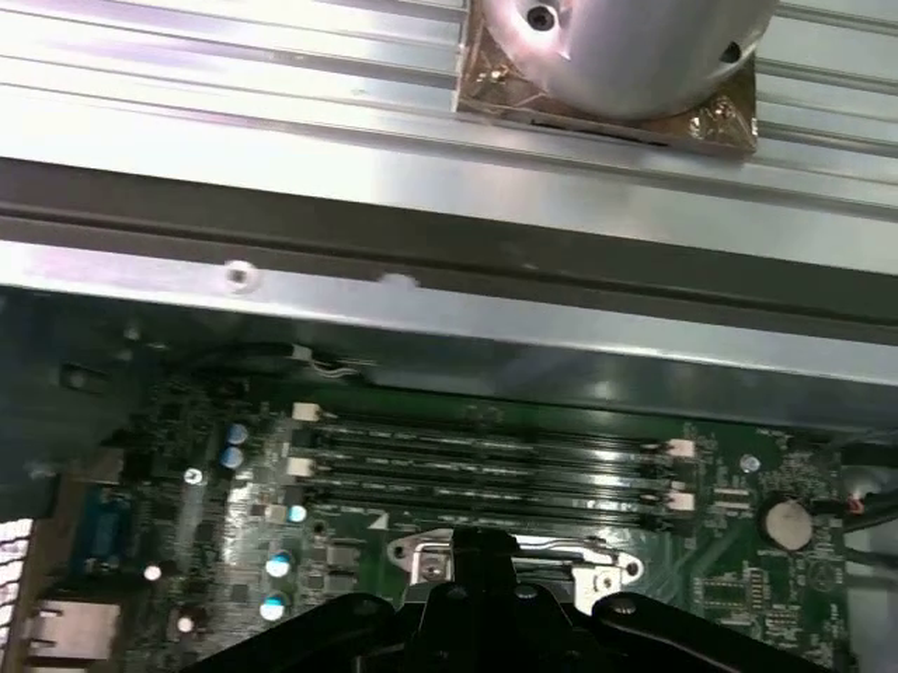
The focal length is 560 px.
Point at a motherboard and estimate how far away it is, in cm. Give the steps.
Location: (267, 498)
Opposite edges: (81, 526), (839, 522)
Span in the image = sqrt((839 - 81)^2 + (526 - 522)^2) = 758 px
Real span ≈ 30.4 cm
Depth = focal length * real span / span in the image = 560 * 30.4 / 758 = 22.5 cm
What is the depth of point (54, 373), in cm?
13.0
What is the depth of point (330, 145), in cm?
27.4
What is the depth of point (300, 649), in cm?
9.4
